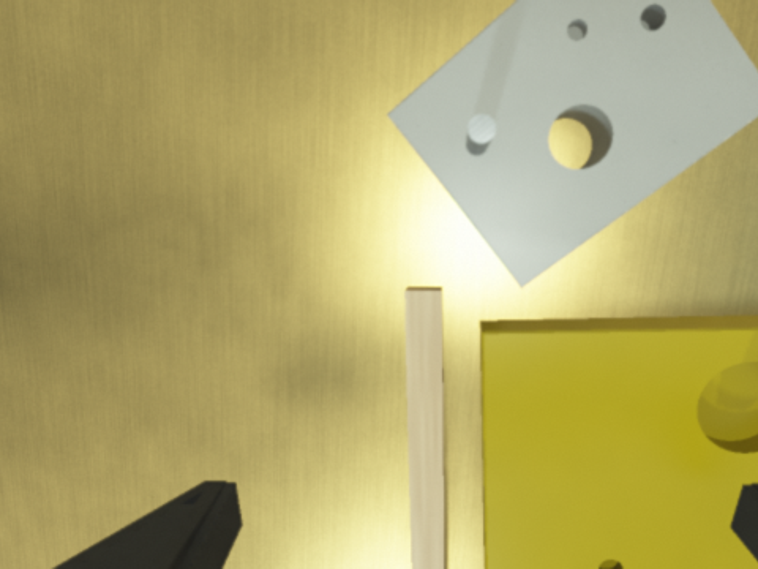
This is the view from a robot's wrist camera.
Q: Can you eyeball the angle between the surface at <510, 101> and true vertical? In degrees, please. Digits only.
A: 90
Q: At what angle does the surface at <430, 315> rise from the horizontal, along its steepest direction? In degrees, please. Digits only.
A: 0
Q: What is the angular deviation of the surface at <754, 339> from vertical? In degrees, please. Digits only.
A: 89
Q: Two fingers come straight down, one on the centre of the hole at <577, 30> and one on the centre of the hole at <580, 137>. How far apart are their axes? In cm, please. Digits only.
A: 2
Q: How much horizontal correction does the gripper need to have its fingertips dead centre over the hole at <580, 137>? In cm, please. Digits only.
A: 8
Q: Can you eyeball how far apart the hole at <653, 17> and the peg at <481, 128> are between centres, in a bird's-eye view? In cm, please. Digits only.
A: 4
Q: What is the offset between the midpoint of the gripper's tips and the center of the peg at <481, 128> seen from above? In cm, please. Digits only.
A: 8
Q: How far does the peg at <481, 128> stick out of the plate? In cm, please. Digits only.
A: 2
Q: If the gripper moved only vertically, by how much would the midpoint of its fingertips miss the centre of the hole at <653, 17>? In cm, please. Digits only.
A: 11
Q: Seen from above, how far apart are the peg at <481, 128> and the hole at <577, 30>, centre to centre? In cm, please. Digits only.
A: 3
